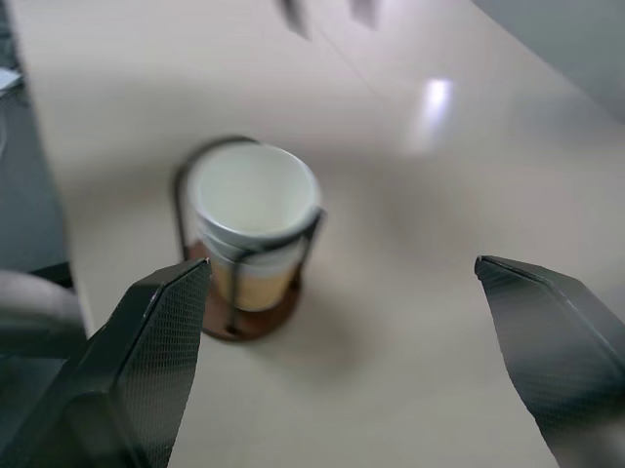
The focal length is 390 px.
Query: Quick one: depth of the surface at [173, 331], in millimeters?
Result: about 77 millimeters
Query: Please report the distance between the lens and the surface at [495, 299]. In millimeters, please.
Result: about 94 millimeters
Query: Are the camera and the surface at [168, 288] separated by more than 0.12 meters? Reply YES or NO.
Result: NO
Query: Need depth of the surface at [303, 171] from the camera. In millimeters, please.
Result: about 243 millimeters
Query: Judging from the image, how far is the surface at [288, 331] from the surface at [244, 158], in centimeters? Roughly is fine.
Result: about 14 centimeters
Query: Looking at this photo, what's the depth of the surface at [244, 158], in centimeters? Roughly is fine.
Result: about 24 centimeters
